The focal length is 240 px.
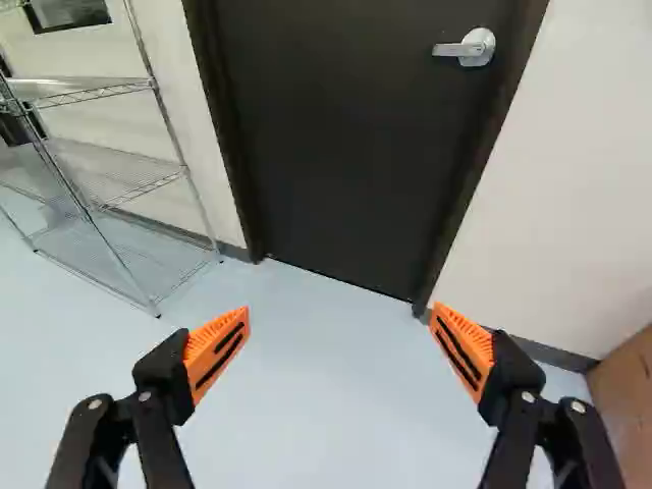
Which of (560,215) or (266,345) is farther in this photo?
(266,345)

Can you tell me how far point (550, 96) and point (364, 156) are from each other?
515 millimetres

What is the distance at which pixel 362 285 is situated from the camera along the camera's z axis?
1.321 metres

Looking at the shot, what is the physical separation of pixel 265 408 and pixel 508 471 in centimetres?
97.9

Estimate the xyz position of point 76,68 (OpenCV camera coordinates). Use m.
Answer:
(-1.177, -0.850, 1.052)

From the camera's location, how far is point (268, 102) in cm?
89.8

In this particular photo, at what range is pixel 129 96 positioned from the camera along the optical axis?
3.437 ft

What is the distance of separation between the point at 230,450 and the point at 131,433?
0.920 metres

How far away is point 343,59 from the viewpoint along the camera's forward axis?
72.1cm

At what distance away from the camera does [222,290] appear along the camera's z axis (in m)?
1.282

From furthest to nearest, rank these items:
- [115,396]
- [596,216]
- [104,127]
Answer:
[104,127]
[115,396]
[596,216]

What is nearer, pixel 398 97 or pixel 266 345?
pixel 398 97

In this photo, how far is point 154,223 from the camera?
5.385 feet

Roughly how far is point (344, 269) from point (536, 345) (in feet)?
2.926

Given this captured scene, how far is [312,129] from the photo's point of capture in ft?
2.949

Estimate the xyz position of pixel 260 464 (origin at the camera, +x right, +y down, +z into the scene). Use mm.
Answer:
(-236, 660, 761)

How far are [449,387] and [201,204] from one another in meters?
1.415

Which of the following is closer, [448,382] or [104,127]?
[448,382]

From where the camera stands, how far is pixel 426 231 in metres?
0.973

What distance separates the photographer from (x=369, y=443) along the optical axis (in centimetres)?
80.6

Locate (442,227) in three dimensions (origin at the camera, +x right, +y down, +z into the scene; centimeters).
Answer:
(40.7, -10.3, 92.2)

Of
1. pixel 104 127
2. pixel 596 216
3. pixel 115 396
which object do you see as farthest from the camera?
pixel 104 127

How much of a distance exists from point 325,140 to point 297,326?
0.803 meters
